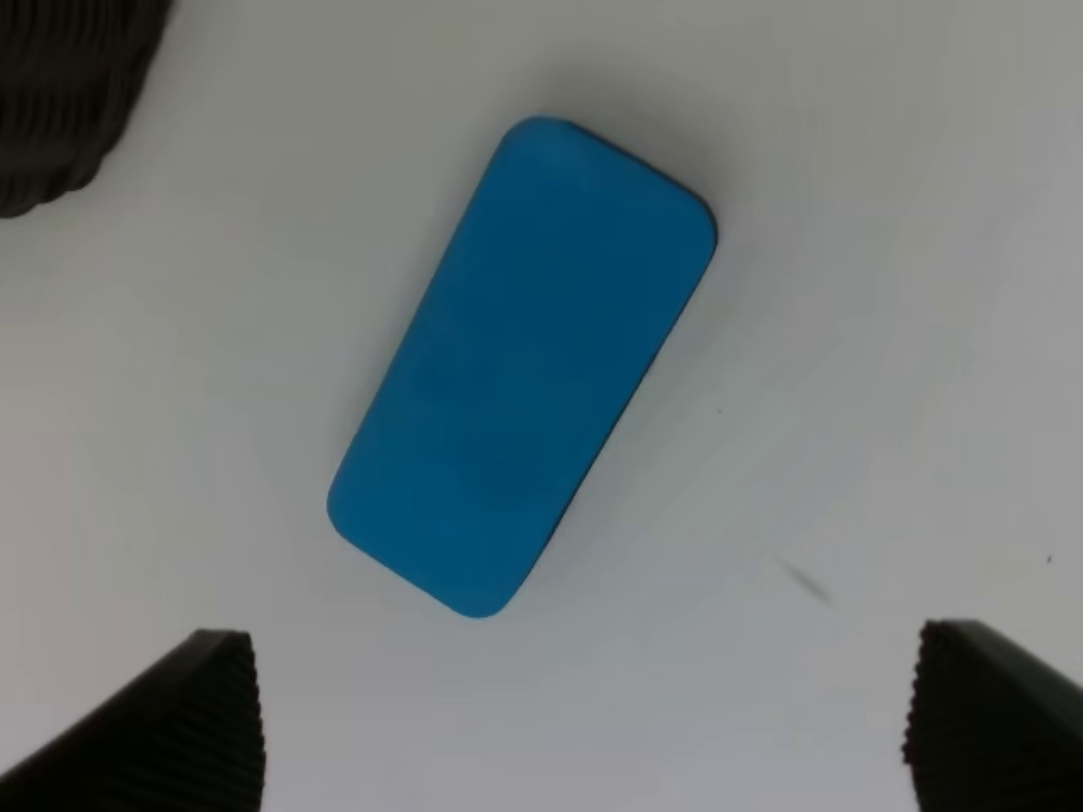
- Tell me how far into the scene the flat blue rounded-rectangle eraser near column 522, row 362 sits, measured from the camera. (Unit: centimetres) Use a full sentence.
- The camera's distance to the flat blue rounded-rectangle eraser near column 522, row 362 comes out to 22.6 centimetres.
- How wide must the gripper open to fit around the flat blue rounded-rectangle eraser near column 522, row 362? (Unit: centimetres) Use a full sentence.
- From the image, the width of the flat blue rounded-rectangle eraser near column 522, row 362 is estimated at 5.1 centimetres.
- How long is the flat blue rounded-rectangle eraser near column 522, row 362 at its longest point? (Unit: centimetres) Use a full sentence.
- Judging from the image, the flat blue rounded-rectangle eraser near column 522, row 362 is about 11.2 centimetres long.
